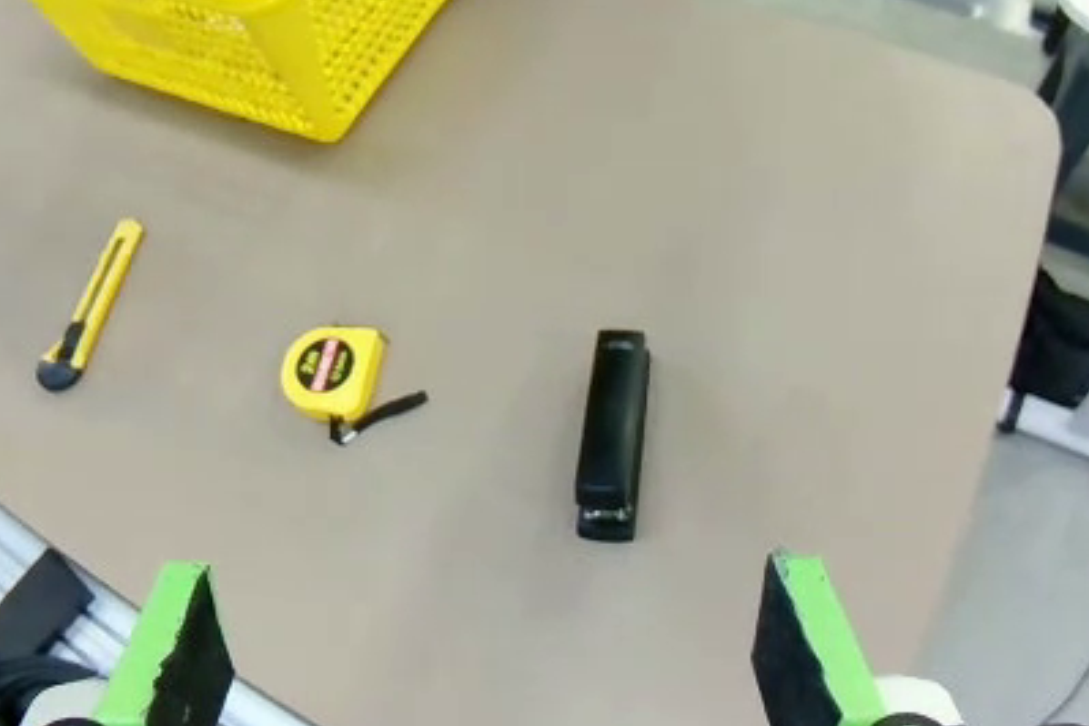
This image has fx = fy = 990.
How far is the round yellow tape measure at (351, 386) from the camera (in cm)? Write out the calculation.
True size ≈ 6.9 cm
Opposite edges: (322, 328), (370, 423)
Apparent size = √((370 − 322)² + (423 − 328)²) = 106 px
Distance from the camera = focal length × true size ÷ apparent size = 990 × 6.9 ÷ 106 = 64.4 cm
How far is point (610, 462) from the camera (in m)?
0.523
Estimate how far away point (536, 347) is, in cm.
61.6
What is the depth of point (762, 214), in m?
0.636
